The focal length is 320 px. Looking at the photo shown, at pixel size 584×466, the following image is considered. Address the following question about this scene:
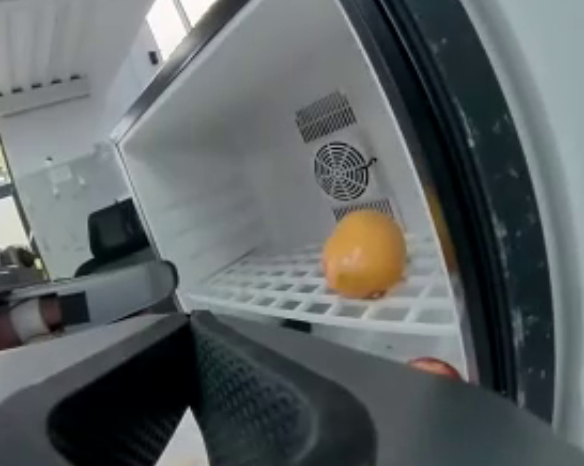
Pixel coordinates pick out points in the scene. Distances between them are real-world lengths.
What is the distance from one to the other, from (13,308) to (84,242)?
3.274 m

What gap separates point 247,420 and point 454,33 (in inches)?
5.20

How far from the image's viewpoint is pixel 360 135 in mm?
395

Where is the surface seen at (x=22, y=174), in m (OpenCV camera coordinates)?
(-2.739, -0.486, 2.534)

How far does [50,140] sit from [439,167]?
3.790 meters

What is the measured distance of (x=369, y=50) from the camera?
0.375ft

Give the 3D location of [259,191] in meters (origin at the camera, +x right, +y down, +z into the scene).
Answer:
(-0.052, -0.069, 0.545)

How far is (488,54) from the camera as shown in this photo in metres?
0.100

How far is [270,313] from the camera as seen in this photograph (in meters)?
0.320

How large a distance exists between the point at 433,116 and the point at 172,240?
0.401m

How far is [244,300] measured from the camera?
0.367 m

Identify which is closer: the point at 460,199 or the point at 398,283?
the point at 460,199

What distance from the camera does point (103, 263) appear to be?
0.890 metres

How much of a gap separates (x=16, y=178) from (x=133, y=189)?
3.345 m

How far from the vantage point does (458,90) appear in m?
0.101

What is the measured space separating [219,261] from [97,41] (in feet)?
10.480

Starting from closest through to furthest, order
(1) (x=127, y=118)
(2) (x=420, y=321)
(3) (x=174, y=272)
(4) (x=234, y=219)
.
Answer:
(3) (x=174, y=272) < (2) (x=420, y=321) < (1) (x=127, y=118) < (4) (x=234, y=219)

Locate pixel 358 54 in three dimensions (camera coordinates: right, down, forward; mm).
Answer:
(86, -200, 345)

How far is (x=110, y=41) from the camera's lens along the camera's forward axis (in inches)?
93.54

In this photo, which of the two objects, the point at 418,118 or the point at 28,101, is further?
the point at 28,101

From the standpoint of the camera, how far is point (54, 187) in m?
2.632

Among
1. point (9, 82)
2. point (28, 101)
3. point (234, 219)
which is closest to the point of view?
point (234, 219)

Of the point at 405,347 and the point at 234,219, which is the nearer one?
the point at 405,347
